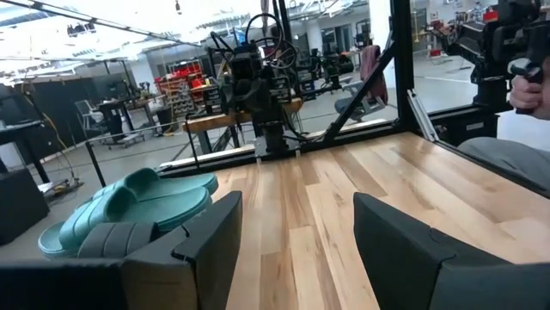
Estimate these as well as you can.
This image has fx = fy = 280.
**Question:** What distance separates the spot at pixel <168, 54> from the camera?
**Answer:** 5.01 m.

**Question:** Is the teal slides located at <129, 207> farther from the camera than the spot at pixel <227, 104>, or is it the other way around?
**Answer:** The spot at pixel <227, 104>.

**Question:** is the spot at pixel <314, 15> nearer to camera compared to the spot at pixel <315, 187>
True or false?
**Answer:** False.

**Question:** am i right that the spot at pixel <167, 58> is further from camera than the spot at pixel <328, 147>
True or false?
**Answer:** True.

**Question:** What's the camera depth reading for the spot at pixel <21, 146>?
**Answer:** 3.95 m.

